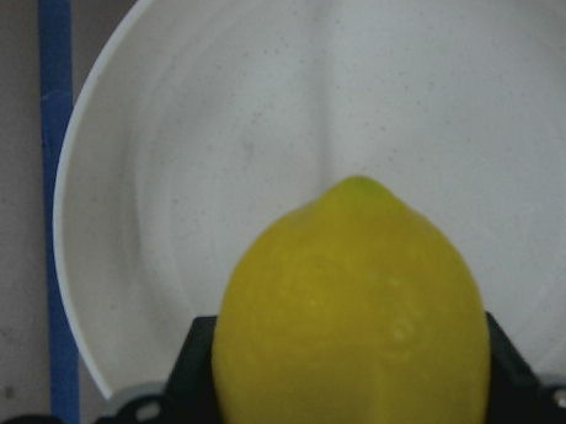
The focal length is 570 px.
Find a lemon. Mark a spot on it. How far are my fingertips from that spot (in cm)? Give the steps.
Where the fingertips would meet: at (339, 341), depth ≈ 16.0 cm
Lemon: at (351, 326), depth ≈ 11.7 cm
Ahead = object depth − fingertip depth = 11.7 − 16.0 = -4.3 cm
Right of the fingertips ≈ -0.1 cm
Down from the fingertips ≈ -1.9 cm
Straight-line distance = √(ahead² + right² + down²) = √((-4.3)² + (-0.1)² + (-1.9)²) = 4.7 cm
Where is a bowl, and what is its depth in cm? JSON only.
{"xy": [452, 37], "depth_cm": 17.3}
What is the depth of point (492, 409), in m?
0.127
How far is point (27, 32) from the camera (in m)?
0.174
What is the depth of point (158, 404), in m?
0.109
